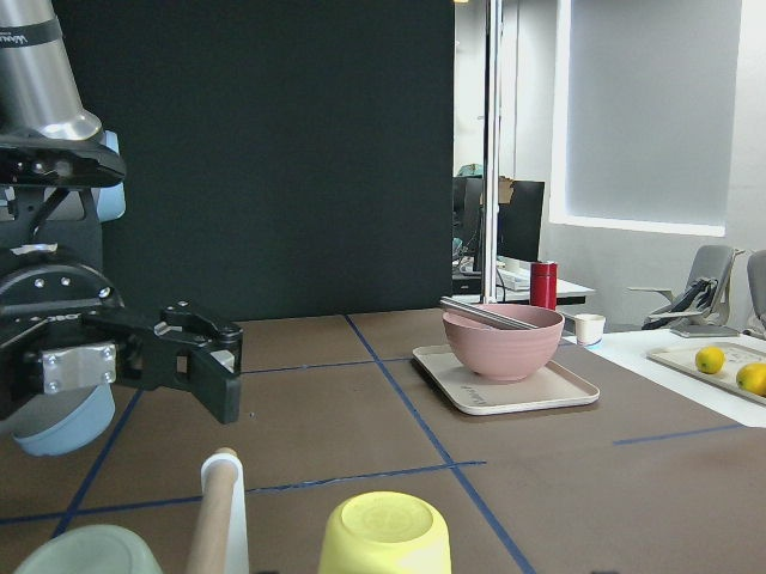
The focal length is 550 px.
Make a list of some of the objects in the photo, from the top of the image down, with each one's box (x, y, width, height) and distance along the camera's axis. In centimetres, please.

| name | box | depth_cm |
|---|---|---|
| red can | [530, 262, 28, 48] | 135.6 |
| metal chopsticks | [440, 297, 97, 33] | 91.7 |
| pink bowl | [443, 304, 121, 77] | 83.8 |
| white paper cup | [573, 313, 33, 33] | 135.4 |
| beige tray | [646, 342, 120, 62] | 129.1 |
| beige tray | [413, 346, 187, 69] | 86.1 |
| yellow lemon | [695, 346, 30, 28] | 118.5 |
| light blue bowl | [14, 385, 101, 71] | 35.9 |
| wooden rolling pin | [186, 448, 53, 126] | 21.6 |
| yellow cup | [318, 491, 133, 83] | 23.2 |

